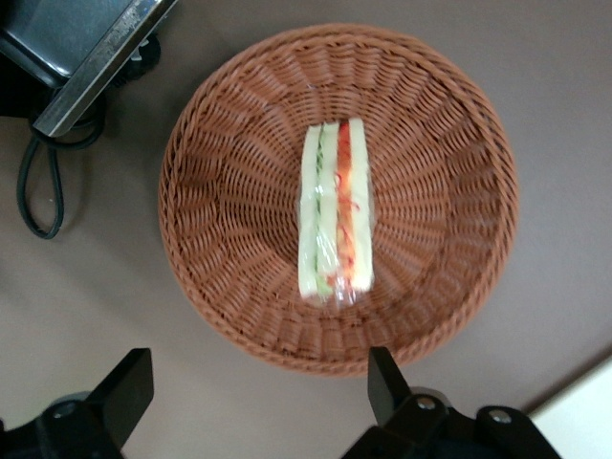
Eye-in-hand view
basket (x, y): (x=229, y=316)
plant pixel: No plant in this image.
